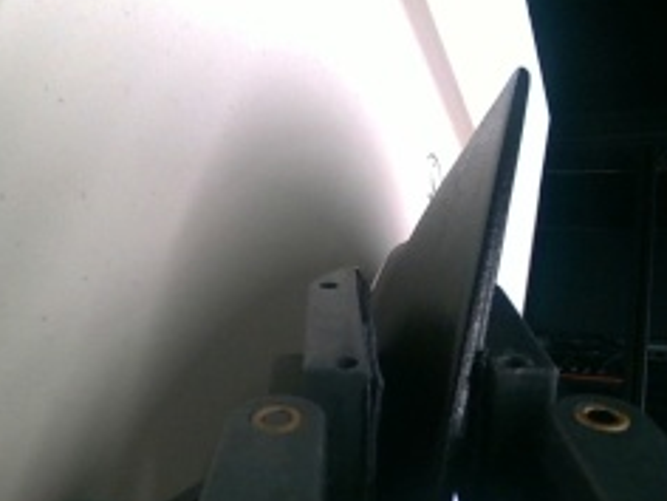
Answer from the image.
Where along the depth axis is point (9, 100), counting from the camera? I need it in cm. 10.4 centimetres
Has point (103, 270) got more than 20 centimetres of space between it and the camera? No
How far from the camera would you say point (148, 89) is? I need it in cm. 13.1 centimetres
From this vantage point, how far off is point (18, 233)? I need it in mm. 105 millimetres
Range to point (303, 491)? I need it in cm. 5.9 centimetres
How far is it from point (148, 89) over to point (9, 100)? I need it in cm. 3.3 centimetres
